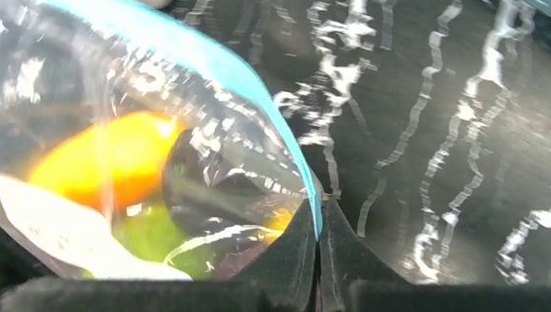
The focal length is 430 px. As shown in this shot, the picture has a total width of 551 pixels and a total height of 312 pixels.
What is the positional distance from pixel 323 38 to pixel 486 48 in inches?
4.52

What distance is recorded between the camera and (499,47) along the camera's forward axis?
10.12 inches

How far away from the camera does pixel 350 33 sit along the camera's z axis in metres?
0.306

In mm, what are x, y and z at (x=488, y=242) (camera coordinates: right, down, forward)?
(134, 54, 256)

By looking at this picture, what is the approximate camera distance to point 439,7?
0.905ft

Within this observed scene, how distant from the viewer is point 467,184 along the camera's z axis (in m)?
0.263

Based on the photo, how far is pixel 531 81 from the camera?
24.7cm

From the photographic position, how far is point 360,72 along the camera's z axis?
0.302 m

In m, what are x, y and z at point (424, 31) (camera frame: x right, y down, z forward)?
(0.102, -0.085, 0.280)

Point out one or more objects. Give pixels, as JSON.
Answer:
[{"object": "teal strip", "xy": [201, 58]}, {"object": "bag", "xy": [82, 128]}]

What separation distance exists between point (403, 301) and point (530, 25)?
27.8cm

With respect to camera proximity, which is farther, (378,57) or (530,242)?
(378,57)

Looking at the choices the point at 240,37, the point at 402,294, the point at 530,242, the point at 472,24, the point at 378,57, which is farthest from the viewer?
the point at 240,37

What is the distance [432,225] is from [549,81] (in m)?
0.115

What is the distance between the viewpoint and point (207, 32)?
14.53 inches

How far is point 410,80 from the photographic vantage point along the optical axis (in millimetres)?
284

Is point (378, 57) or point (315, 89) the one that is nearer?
point (378, 57)

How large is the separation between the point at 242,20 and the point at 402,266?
22.7 cm
